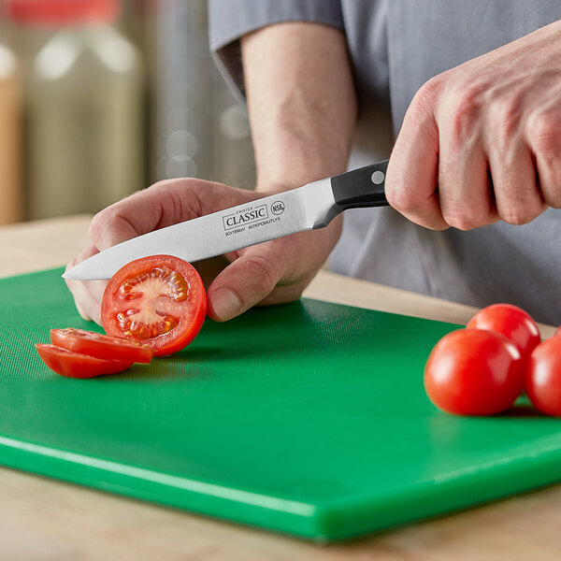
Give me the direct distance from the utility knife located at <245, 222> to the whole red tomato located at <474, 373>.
20cm

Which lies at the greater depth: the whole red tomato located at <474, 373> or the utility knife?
The utility knife

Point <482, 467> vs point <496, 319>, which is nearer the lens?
Point <482, 467>

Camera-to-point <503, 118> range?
71cm

